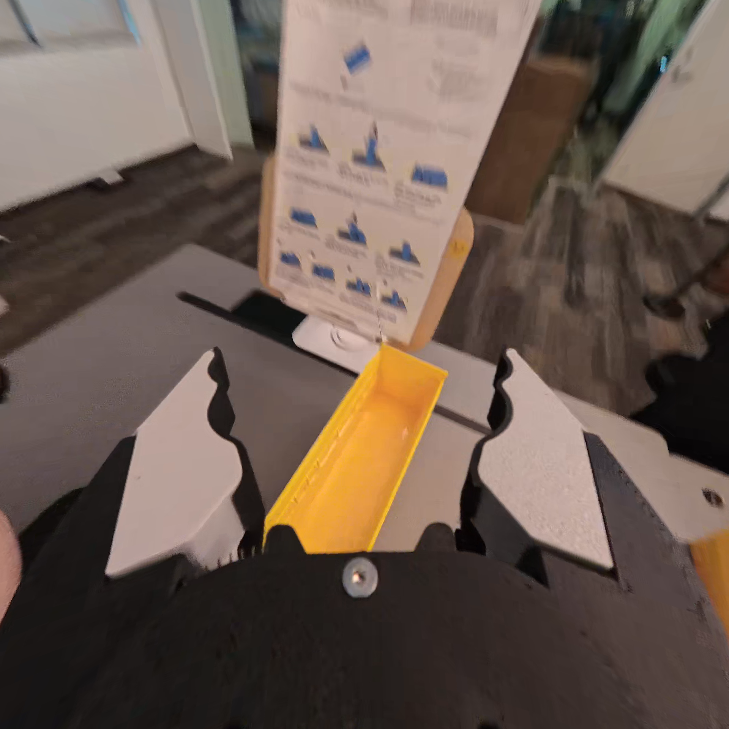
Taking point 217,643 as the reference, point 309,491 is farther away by 34 centimetres.
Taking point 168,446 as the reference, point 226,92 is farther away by 271 centimetres.
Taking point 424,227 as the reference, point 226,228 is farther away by 177 centimetres.
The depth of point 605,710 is 4 centimetres.
